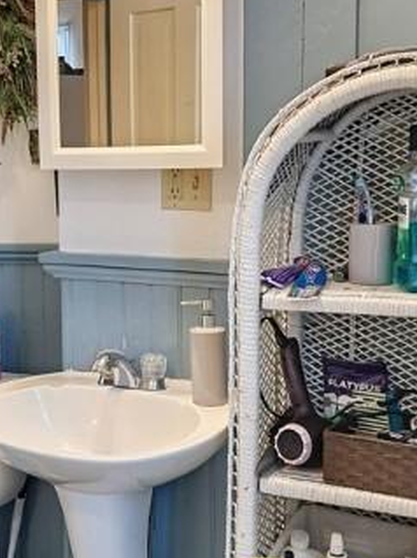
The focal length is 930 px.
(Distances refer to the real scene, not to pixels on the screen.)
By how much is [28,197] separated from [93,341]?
0.52 meters

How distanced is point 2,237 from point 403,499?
133 centimetres

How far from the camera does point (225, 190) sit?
6.15ft

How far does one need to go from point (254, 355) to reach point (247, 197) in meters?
0.26

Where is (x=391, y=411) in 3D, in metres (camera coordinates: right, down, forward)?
(0.31, 0.22, 1.61)

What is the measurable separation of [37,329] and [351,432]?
3.54ft

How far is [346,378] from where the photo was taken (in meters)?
1.66

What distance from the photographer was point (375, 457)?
150cm

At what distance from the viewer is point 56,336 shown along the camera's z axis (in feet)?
7.78

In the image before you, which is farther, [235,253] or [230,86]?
[230,86]

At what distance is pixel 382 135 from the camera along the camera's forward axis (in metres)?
1.69

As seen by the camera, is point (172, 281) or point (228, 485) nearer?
point (228, 485)

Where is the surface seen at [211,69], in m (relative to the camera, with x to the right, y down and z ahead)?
(0.00, -0.41, 1.78)

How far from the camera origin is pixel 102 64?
1901 millimetres

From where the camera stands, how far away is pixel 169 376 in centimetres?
198

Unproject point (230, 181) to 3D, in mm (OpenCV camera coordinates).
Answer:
(43, -197, 1869)

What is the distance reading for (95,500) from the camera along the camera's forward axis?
174 cm

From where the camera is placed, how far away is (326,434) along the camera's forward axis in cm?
155

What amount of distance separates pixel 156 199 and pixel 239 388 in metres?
0.55

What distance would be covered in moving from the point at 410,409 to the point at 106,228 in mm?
761
